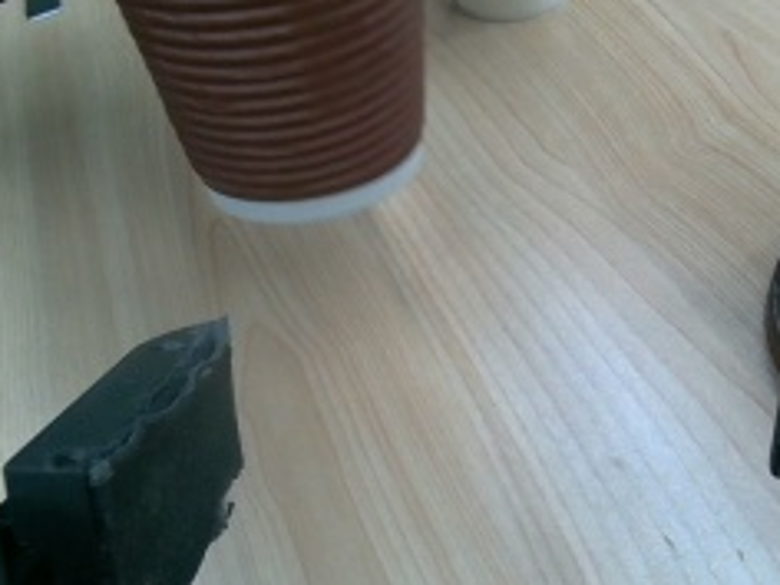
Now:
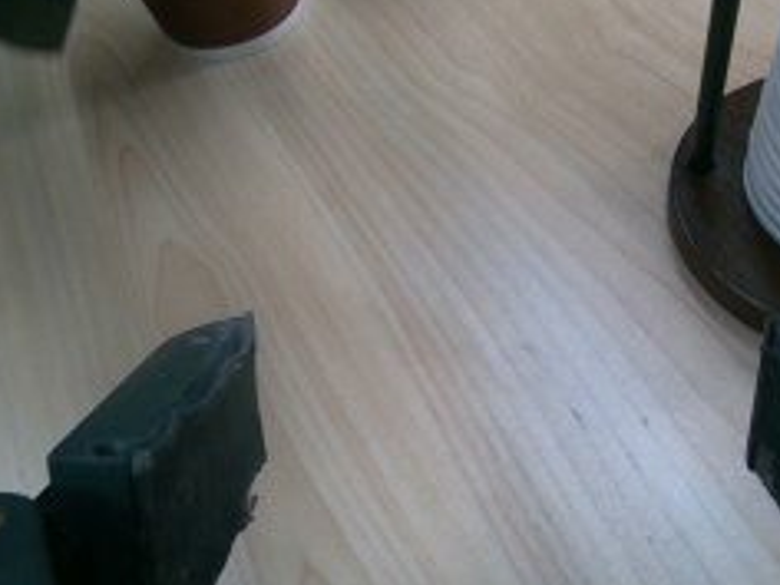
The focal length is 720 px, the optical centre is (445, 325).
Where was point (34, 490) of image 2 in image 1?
hidden
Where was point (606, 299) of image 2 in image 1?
[700, 416]
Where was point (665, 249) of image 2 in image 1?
[763, 366]
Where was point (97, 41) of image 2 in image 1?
hidden
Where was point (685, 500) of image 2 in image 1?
out of view
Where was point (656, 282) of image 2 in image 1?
[753, 401]
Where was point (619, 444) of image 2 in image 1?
[714, 579]
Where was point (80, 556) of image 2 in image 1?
on the gripper
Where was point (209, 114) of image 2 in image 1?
hidden
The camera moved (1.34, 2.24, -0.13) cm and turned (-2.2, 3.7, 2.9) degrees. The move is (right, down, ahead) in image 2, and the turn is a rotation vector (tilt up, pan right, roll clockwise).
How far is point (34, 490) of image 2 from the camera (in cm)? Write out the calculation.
Match in image 1: hidden, so can't triangulate
Depth by eye ≈ 20.3 cm
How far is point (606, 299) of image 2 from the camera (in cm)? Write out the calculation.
Match in image 1: (700, 416)
Lens distortion: small
With the camera's turn undone = (700, 416) rotated by (2.2, -3.7, -2.9) degrees = (651, 375)
Shift in y = 375 - 299 = 76 px
Pixels from centre = 375 - 325 = 50 px
Depth = (focal length × move down - pixels from centre × move ahead) / shift = (720 × 2.24 - 50 × (-0.13)) / 76 = (1612.8 - (-6.5)) / 76 = 1619.3 / 76 = 21.3 cm
